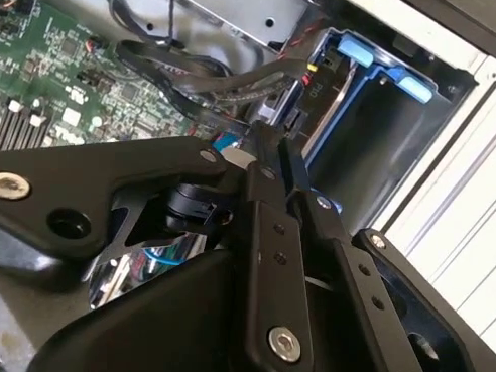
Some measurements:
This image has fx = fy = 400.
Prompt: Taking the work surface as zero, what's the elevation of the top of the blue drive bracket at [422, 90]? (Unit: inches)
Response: 5.9

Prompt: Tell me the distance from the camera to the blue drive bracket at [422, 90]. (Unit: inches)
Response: 7.1

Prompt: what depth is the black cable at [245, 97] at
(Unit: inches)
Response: 7.8

